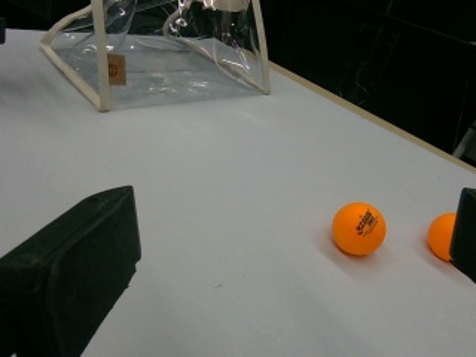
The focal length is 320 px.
Is the orange ball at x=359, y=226 closer to the image's left edge than to its right edge?
a: yes
b: no
b
To protect a centred gripper from the orange ball, on which side should a bumper pad go, left or right?
a: left
b: right
b
